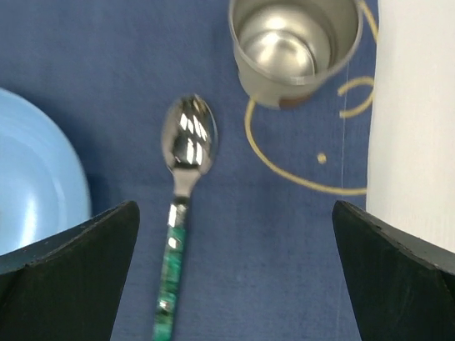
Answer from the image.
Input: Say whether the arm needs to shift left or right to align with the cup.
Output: Right, judging by the image.
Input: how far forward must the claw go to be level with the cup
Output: That'd be 6.2 in.
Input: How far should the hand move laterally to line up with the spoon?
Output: Close to 1.4 in to the left.
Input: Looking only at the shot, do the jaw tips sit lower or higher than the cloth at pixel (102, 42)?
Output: In the shot, the jaw tips appear lower than the cloth at pixel (102, 42).
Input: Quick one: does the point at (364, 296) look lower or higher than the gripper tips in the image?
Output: The point at (364, 296) is lower in the image.
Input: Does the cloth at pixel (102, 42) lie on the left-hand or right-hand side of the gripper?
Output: Hmm, left.
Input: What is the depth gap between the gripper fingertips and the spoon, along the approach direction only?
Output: About 3.7 in.
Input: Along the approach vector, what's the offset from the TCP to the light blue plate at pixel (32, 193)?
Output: 2.5 in more.
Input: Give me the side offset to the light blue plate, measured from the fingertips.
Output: Looks like 6.2 in to the left.
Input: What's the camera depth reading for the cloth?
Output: Roughly 10.4 in from the viewpoint.
